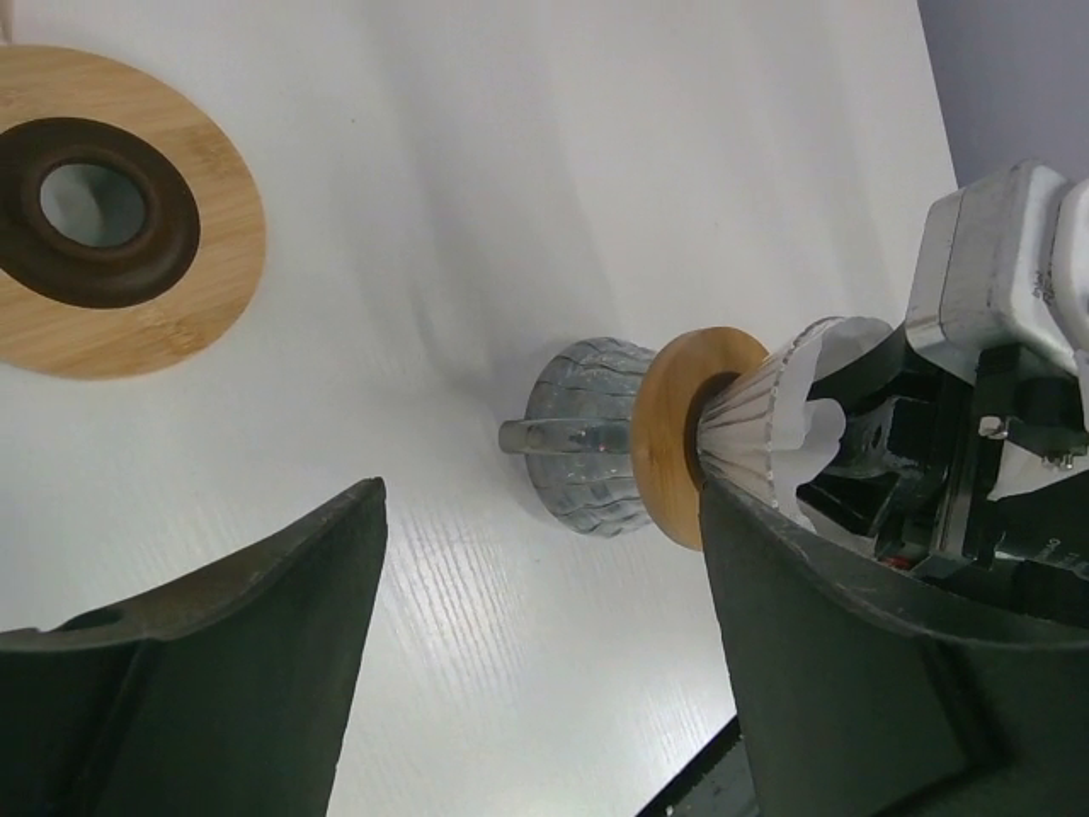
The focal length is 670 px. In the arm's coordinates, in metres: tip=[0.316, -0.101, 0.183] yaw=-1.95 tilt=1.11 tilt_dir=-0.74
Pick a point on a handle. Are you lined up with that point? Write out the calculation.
Handle: at (569, 434)
Spot straight below the gripper: (321, 492)
Gap right in the picture ≈ 0.114 m
Gap up in the picture ≈ 0.027 m
Picture right, in the arm's axes = (cos(yaw), sin(yaw)) = (cos(-1.95), sin(-1.95)) = (-0.370, -0.929)
Picture up, in the arm's axes = (-sin(yaw), cos(yaw)) = (0.929, -0.370)
Move = gap right × picture right + gap up × picture up = 0.114 × (-0.370, -0.929) + 0.027 × (0.929, -0.370) = (-0.017, -0.116) m
New position = tip + move = (0.316, -0.101) + (-0.017, -0.116) = (0.299, -0.217) m
Distance to move = √((-0.017)² + (-0.116)²) = 0.117 m
Lined up (within 0.02 m)? 0.117 ≥ 0.02, so no
